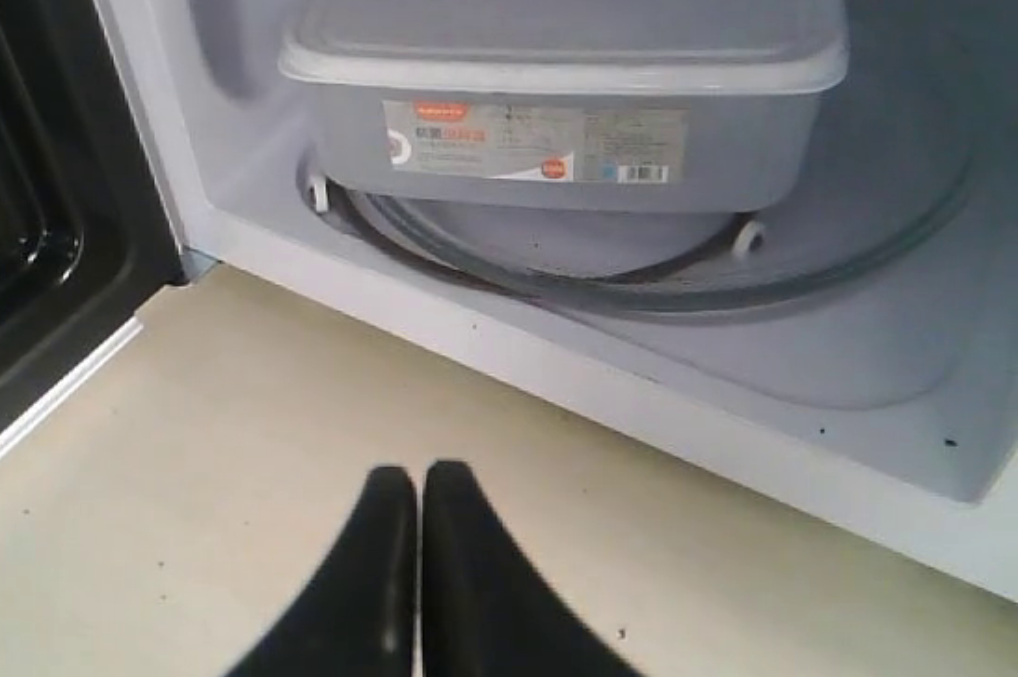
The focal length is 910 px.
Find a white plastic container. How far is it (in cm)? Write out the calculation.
Pixel: (561, 53)
Endpoints: (280, 54), (847, 54)
Size in the image = 847 − 280 = 567 px
Physical size ≈ 17.9 cm
Depth = focal length × physical size / size in the image = 910 × 17.9 / 567 = 28.7 cm
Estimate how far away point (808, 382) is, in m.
0.284
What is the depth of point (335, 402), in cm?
35.1
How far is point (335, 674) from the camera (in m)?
0.071
